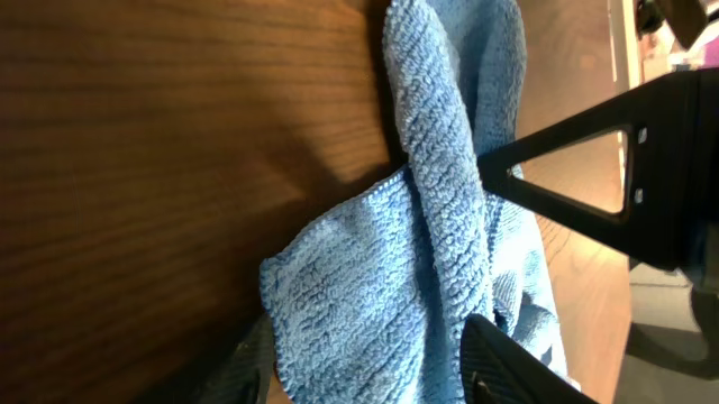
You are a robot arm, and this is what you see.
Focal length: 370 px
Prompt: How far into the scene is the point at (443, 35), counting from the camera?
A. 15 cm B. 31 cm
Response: A

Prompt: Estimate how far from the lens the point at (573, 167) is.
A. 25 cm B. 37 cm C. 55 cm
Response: B

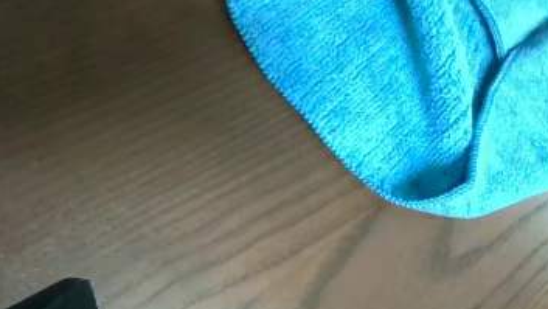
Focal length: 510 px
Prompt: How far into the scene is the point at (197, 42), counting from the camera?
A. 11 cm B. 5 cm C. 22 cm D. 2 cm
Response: C

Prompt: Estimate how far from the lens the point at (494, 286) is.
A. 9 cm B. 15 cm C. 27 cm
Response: C

